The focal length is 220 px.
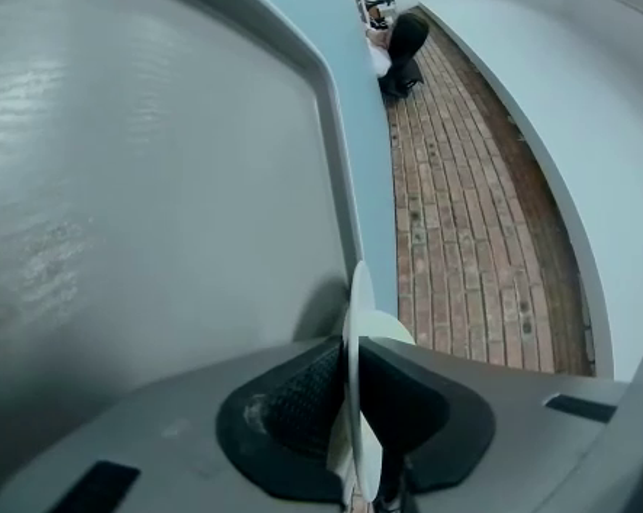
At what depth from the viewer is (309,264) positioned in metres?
0.144

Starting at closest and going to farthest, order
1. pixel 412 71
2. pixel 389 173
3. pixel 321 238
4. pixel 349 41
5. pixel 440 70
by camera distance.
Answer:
pixel 321 238, pixel 349 41, pixel 389 173, pixel 412 71, pixel 440 70

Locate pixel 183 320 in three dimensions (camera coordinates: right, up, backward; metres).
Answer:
(-0.046, -0.022, -0.067)

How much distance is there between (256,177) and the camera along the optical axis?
0.331ft

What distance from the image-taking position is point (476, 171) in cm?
79.2

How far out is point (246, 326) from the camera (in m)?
0.094

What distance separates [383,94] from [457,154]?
679 millimetres

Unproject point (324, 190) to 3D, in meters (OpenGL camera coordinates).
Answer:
(0.002, 0.051, -0.165)

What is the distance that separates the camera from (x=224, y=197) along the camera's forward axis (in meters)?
0.085

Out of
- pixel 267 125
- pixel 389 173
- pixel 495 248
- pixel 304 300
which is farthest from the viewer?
pixel 389 173

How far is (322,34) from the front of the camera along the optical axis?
0.700ft

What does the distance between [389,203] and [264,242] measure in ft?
2.387

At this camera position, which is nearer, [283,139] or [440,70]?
[283,139]

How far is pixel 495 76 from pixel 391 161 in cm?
87.1

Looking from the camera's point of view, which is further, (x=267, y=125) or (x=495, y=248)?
(x=495, y=248)

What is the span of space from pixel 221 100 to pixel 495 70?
1.609m

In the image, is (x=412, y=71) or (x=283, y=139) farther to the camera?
(x=412, y=71)

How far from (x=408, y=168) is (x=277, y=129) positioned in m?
0.987

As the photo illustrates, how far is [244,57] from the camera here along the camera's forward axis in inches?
3.30

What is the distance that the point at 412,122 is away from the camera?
1.027 meters

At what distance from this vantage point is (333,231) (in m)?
0.176

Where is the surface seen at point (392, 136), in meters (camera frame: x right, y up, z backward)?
(0.379, 0.645, -1.040)

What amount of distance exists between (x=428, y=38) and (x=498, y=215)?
2.087 m
